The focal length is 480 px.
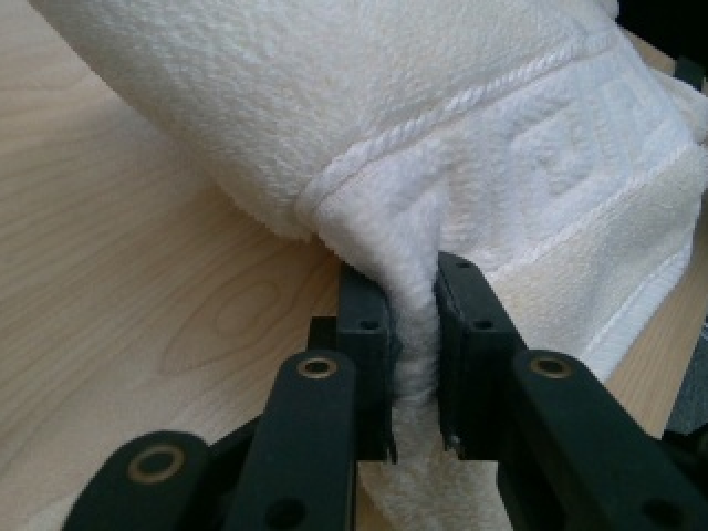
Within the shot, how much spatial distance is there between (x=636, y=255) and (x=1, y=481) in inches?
7.73

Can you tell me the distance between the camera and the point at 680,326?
19.6cm

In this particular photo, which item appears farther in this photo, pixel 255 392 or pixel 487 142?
pixel 255 392

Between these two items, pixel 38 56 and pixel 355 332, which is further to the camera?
pixel 38 56

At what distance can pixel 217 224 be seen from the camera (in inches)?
6.66

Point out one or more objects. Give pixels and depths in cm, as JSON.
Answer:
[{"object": "towel", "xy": [414, 321], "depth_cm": 9.3}]

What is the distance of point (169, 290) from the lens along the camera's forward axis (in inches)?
5.94

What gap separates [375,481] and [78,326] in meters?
0.098

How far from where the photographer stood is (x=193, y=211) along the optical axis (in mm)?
170

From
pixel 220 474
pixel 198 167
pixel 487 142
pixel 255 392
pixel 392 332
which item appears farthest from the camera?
pixel 198 167

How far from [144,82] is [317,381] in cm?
6.2

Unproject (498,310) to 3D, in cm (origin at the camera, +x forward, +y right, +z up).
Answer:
(8.3, 2.5, -0.8)

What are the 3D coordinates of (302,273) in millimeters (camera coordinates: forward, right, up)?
(166, -18, -3)

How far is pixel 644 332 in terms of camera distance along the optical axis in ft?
0.625

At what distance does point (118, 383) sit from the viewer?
13.2cm

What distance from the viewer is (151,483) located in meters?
0.052

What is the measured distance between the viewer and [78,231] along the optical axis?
0.508 feet

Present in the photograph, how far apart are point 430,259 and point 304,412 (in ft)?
0.154
